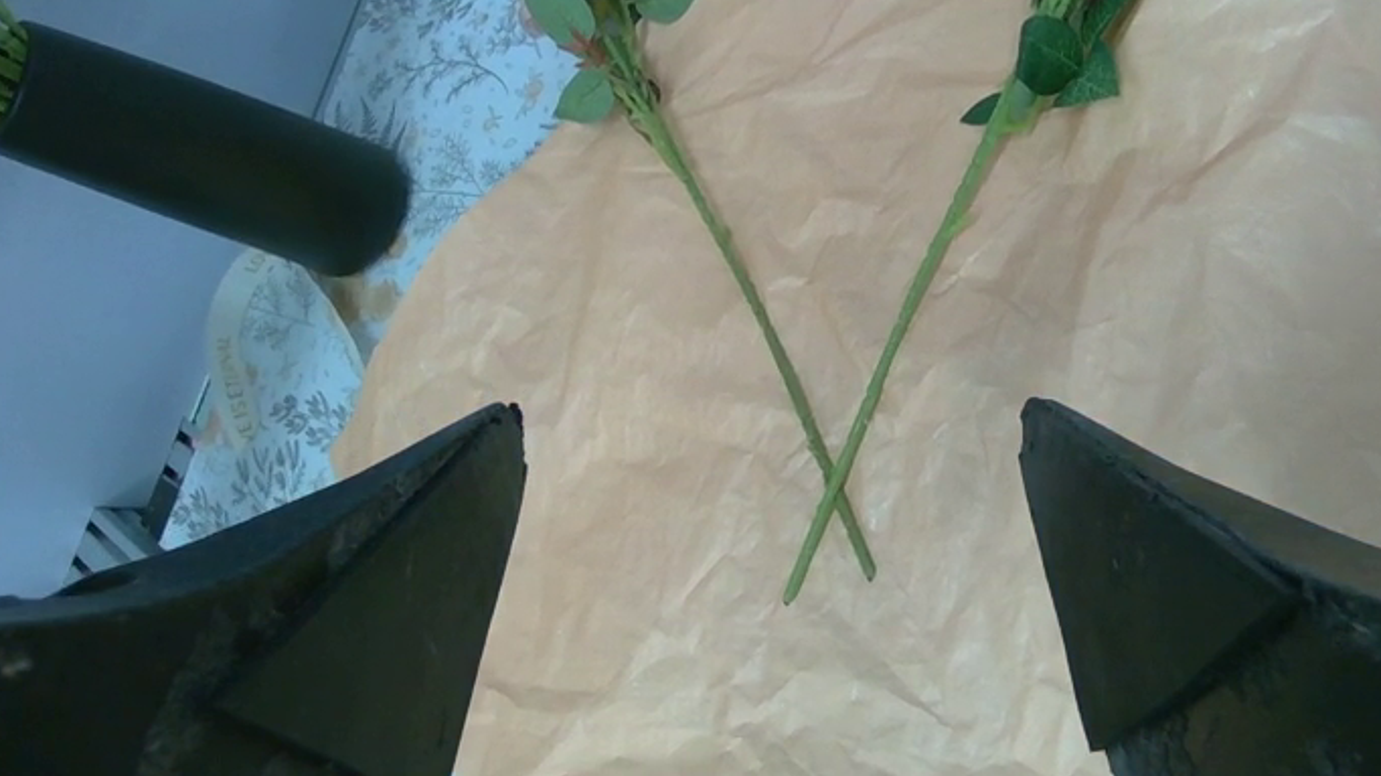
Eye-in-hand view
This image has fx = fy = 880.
Input: If only the left half of the picture were kept, would the part of the paper located at (1288, 256) be cropped out?
Output: yes
Input: Which side of the photo is the paper located at (1288, 256) on, right or left?
Output: right
